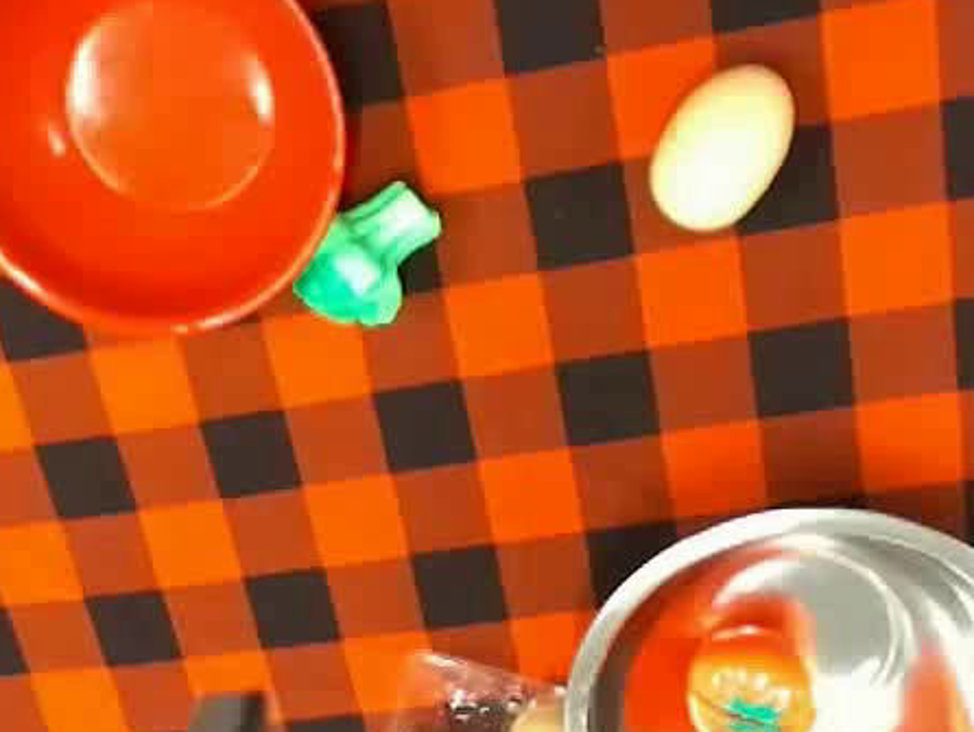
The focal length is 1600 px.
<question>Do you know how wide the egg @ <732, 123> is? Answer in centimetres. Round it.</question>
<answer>Close to 4 centimetres.</answer>
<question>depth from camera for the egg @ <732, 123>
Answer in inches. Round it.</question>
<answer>23 inches, roughly.</answer>
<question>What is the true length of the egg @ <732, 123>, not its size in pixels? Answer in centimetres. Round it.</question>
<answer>It measures roughly 6 centimetres.</answer>
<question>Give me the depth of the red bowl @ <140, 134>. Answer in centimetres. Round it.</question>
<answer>It's 66 centimetres away.</answer>
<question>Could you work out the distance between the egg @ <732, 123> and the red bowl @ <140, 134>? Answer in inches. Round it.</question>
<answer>approx 10 inches</answer>
